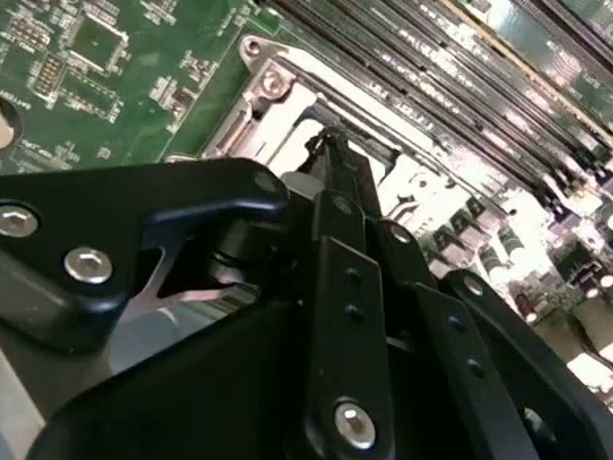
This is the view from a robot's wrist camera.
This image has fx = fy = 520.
Prompt: Which one is less deep in the scene, the spot at pixel (455, 24) or the spot at pixel (52, 162)?
Response: spot at pixel (455, 24)

Prompt: What's the distance to the spot at pixel (584, 343) from the camera position in mm?
Response: 238

Prompt: What's the 3D distance the spot at pixel (173, 157) to the spot at pixel (52, 162) in mm?
Response: 49

Prompt: Give the depth of the spot at pixel (539, 62) relative to the camera. Use mm.
Response: 184

Prompt: What's the z-distance of the spot at pixel (388, 406) from the camera in mm?
Response: 72

Prompt: how far is the spot at pixel (455, 24) from the spot at pixel (124, 431) in real life
Use mm.
Response: 163

Prompt: Estimate the distance between the camera and the spot at pixel (124, 431). Use mm.
Response: 60

Prompt: Tell me how far into the scene the spot at pixel (173, 157) sits, measured from the camera. Use mm.
Response: 202

